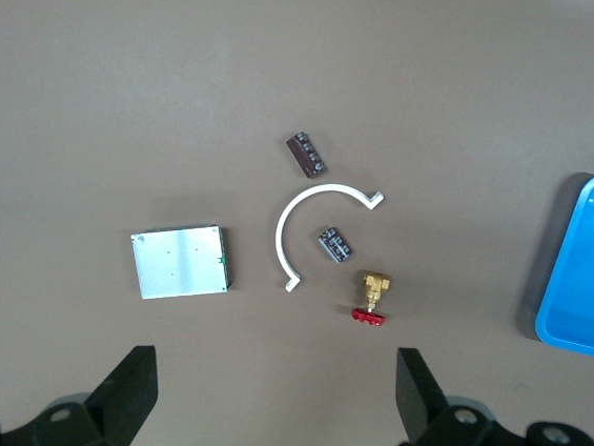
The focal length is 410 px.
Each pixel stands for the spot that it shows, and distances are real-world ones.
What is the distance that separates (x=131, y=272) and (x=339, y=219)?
0.334m

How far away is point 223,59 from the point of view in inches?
22.90

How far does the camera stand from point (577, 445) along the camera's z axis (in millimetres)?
92

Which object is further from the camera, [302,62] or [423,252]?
[423,252]

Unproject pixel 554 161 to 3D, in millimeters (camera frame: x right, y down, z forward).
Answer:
(378, -90, 587)

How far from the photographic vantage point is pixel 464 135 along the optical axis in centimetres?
58.6

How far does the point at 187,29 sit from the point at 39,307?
1.614ft

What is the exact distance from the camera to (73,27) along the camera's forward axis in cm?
58.2

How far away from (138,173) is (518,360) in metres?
0.660

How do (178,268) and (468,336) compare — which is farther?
(468,336)

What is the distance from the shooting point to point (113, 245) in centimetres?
63.5

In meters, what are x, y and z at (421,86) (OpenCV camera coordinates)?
(0.178, -0.195, 0.577)

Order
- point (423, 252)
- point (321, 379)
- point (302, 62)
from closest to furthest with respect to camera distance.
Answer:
point (302, 62) < point (423, 252) < point (321, 379)

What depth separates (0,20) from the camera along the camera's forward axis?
1.917 ft

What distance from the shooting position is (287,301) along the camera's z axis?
63.9 centimetres

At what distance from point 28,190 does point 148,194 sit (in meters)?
0.187

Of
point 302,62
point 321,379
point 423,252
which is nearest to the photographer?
point 302,62

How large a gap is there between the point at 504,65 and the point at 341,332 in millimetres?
462

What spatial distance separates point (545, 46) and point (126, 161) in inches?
24.73

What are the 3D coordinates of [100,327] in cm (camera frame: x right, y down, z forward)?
(-31.6, 16.8, 65.8)

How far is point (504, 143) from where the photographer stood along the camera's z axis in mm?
586

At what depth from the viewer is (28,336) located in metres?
0.665
